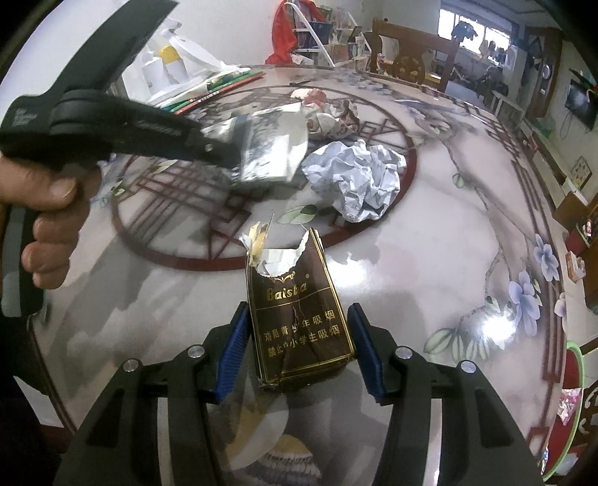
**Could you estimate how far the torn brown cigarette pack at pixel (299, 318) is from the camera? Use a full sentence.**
In this image, the depth of the torn brown cigarette pack at pixel (299, 318) is roughly 10.5 cm.

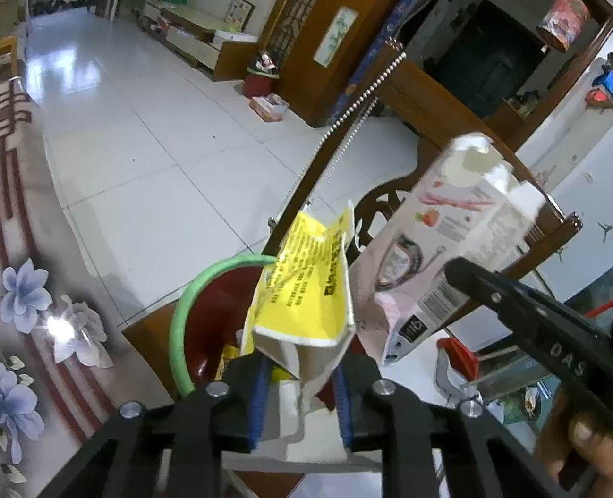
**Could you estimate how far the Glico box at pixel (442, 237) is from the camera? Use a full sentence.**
In this image, the depth of the Glico box at pixel (442, 237) is roughly 14.8 cm.

